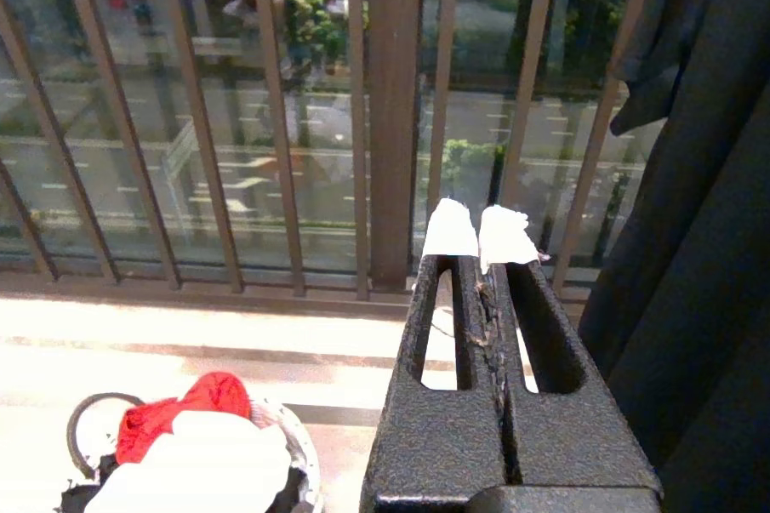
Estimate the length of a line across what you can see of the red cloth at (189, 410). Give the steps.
Actual size ≈ 20.8 cm
Edges: (118, 439), (245, 389)
Size in pixels = √((245 − 118)² + (439 − 389)²) = 136 px
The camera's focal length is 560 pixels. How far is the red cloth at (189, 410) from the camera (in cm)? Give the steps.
Depth = focal length × actual size ÷ size in pixels = 560 × 20.8 ÷ 136 = 85.6 cm
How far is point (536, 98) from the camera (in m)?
0.85
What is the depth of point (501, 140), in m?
0.90
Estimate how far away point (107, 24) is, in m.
0.79
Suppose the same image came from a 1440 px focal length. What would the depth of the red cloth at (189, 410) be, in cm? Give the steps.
Depth = focal length × actual size ÷ size in pixels = 1440 × 20.8 ÷ 136 = 220.2 cm
